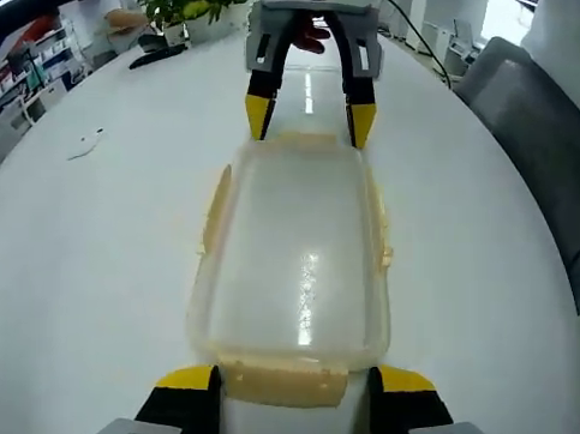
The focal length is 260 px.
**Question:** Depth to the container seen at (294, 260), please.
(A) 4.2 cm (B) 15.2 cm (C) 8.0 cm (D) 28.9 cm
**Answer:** (B) 15.2 cm

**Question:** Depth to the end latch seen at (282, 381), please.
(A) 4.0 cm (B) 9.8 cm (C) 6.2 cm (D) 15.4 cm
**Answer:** (B) 9.8 cm

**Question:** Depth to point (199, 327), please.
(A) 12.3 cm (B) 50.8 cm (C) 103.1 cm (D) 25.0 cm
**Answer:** (A) 12.3 cm

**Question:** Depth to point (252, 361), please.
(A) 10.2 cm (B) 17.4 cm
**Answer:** (A) 10.2 cm

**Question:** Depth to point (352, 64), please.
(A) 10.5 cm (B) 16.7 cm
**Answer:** (B) 16.7 cm

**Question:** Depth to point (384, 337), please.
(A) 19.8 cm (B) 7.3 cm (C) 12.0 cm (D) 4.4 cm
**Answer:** (C) 12.0 cm

